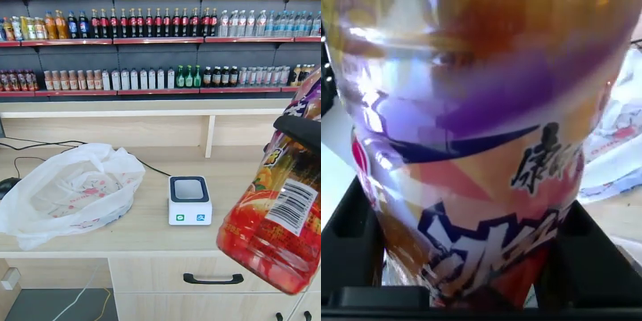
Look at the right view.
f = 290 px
The range from the camera to the spot at pixel column 610, row 185 is 46.5 centimeters.
The depth of the spot at pixel column 624, row 286 is 7.4 centimeters.
The distance between the lens and the spot at pixel column 635, row 177 is 44.9 centimeters.
The depth of the spot at pixel column 618, row 116 is 60.8 centimeters.
The camera is separated from the spot at pixel column 577, row 245 by 8.4 centimeters.
The camera sees the spot at pixel column 622, row 198 at a depth of 47.3 centimeters.
Seen from the camera, the spot at pixel column 614, row 186 lies at a depth of 46.3 centimeters.
